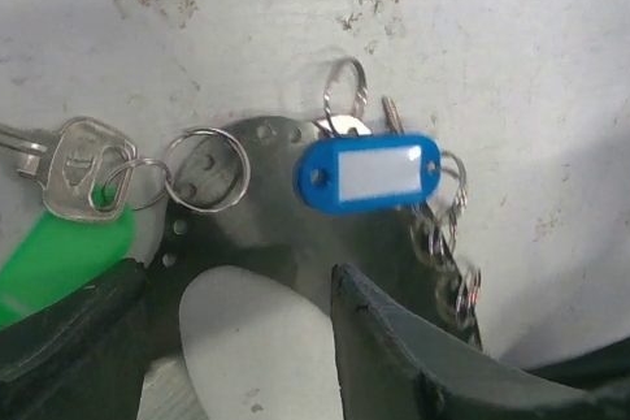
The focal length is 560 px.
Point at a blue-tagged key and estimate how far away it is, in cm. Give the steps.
Pixel: (372, 173)
Edge pixels: (366, 136), (370, 210)
Apparent size = sqrt((370 - 366)^2 + (210 - 136)^2) = 74 px
True size ≈ 2.3 cm
Distance = focal length * true size / apparent size = 560 * 2.3 / 74 = 17.4 cm
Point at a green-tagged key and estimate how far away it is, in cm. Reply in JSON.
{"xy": [66, 252], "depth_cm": 14.2}
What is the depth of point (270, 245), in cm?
17.0
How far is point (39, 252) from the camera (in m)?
0.14
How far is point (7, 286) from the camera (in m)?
0.14
